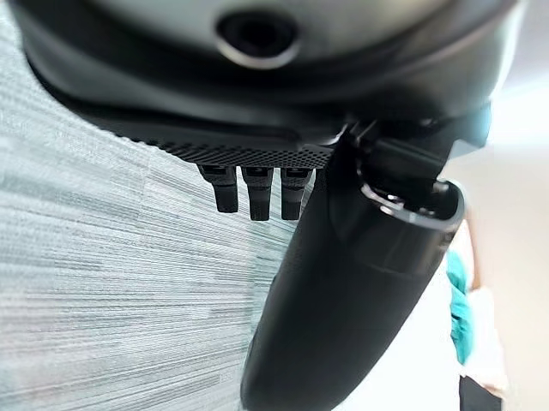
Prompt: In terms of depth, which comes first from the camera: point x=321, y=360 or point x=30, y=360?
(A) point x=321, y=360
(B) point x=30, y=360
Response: A

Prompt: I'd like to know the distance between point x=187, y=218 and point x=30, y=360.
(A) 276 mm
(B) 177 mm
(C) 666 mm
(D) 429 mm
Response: D

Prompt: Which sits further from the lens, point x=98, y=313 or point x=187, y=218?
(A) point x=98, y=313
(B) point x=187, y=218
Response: B

